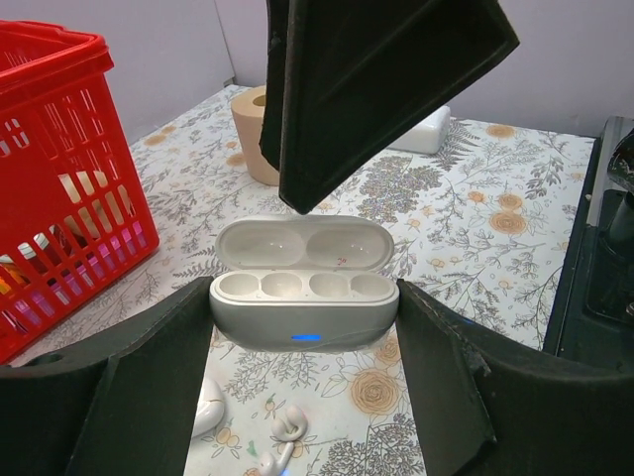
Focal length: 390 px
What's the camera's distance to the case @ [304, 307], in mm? 126 millimetres.
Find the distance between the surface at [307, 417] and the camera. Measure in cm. 31.4 centimetres.
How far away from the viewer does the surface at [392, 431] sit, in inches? 11.8 inches.
